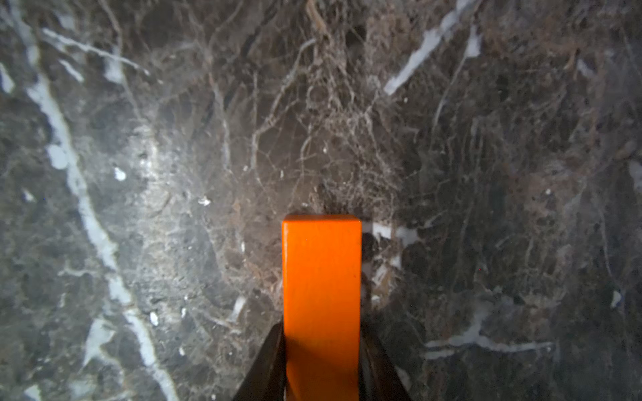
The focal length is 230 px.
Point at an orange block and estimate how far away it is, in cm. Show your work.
Location: (322, 240)
Edge pixels: (283, 308), (359, 308)
Size in pixels = 359 - 283 = 76 px
Real size ~ 2.7 cm
Depth = focal length * real size / size in pixels = 230 * 2.7 / 76 = 8.2 cm
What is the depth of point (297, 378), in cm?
8.2
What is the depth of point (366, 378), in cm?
7.8
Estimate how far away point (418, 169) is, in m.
0.097
